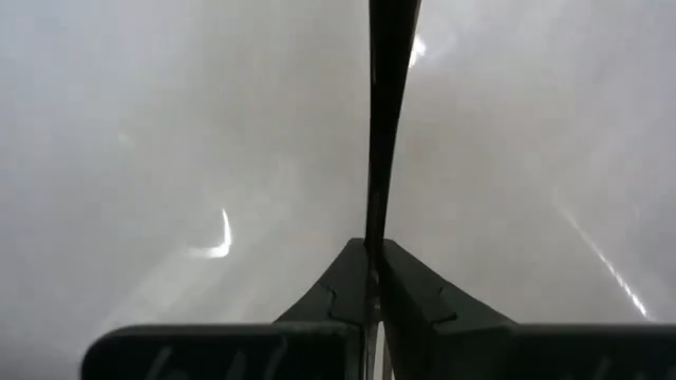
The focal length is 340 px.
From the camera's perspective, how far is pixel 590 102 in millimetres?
128

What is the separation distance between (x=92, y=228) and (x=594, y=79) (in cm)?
21.0

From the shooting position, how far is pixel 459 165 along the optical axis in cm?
13.6

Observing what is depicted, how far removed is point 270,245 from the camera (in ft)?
0.489

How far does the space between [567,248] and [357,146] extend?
0.105 meters

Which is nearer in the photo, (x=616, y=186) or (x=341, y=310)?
(x=341, y=310)

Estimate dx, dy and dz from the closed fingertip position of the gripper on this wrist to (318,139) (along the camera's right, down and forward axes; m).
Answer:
(-0.019, -0.040, 0.023)

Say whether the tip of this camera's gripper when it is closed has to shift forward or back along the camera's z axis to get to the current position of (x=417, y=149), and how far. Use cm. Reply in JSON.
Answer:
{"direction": "forward", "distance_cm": 2.4}

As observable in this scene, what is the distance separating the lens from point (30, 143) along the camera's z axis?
0.132 meters

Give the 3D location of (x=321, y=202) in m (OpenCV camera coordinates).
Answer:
(-0.008, 0.004, 0.141)

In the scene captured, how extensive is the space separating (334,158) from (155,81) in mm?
71

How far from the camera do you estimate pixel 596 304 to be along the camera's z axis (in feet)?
0.531

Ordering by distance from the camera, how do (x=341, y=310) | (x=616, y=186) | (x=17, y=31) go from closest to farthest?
(x=341, y=310)
(x=17, y=31)
(x=616, y=186)

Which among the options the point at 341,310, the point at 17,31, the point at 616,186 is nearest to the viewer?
the point at 341,310

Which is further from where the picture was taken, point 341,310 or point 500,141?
point 500,141

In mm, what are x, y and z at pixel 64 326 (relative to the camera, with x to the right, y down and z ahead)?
(-136, 66, 167)

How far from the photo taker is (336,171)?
0.137 metres

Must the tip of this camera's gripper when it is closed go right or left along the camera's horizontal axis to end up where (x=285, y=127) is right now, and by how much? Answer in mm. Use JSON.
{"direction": "left", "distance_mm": 31}

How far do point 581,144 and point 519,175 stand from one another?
1.02 inches

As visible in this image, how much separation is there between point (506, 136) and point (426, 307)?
94 millimetres

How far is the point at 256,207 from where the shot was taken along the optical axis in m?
0.143

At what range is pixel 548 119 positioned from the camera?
129 mm

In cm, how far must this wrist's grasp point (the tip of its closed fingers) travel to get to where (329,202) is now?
3.8

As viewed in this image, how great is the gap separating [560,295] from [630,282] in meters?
0.032

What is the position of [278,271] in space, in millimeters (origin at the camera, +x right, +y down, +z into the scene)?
(-28, 35, 154)

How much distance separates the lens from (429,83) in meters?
0.126
